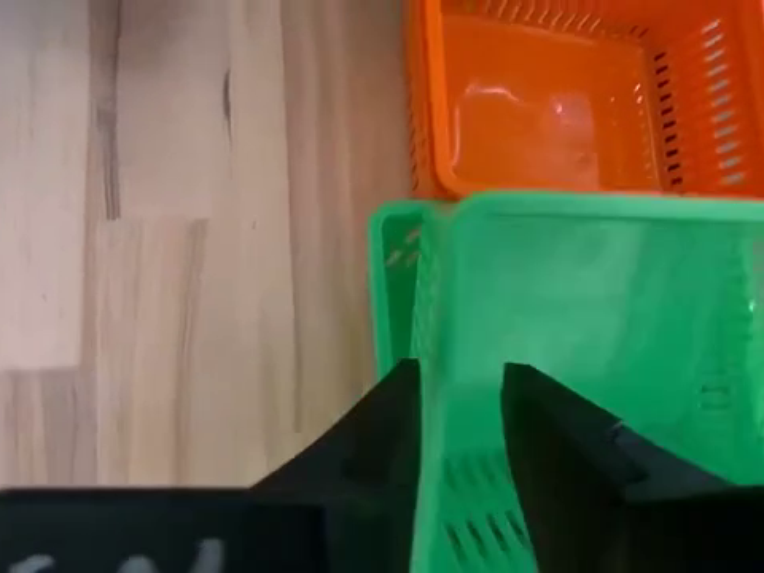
**The orange basket near x=583, y=94 doesn't move. Which way, right or left, does the green basket near x=713, y=312 need to travel in the image to reach it?**
Left

**If someone slid the orange basket near x=583, y=94 over to the green basket near x=713, y=312, would it travel up or down in the frame?**
Down

